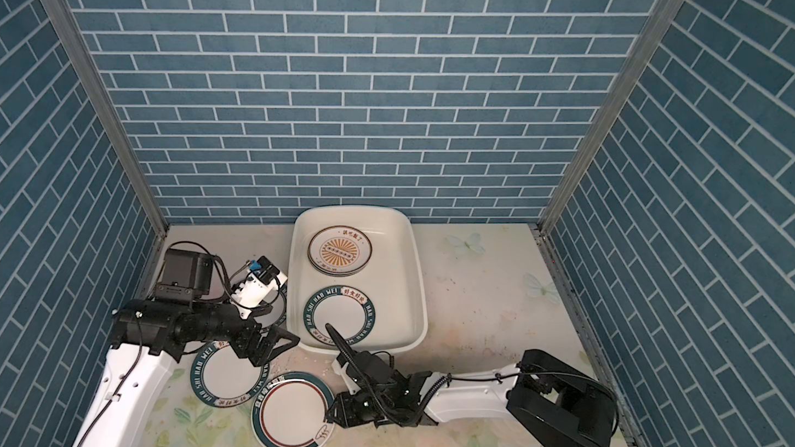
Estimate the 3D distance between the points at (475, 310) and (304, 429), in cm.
52.4
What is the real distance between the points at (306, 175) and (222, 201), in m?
0.278
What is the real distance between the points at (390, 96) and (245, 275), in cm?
60.6
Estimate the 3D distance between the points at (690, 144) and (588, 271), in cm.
40.4
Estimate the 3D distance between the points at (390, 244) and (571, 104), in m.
0.567
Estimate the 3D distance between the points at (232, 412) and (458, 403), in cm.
51.3
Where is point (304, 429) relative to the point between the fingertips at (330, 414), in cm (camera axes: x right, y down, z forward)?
-5.4, 2.4, -1.9
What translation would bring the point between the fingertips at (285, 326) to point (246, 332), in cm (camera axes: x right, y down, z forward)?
-4.4, -0.6, -9.5
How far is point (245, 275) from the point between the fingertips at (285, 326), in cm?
14.3
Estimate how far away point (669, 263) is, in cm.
81.5
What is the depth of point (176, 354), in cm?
49.0
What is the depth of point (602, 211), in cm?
100.8
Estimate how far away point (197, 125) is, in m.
1.013
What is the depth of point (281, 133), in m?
1.027
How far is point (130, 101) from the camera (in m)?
0.956
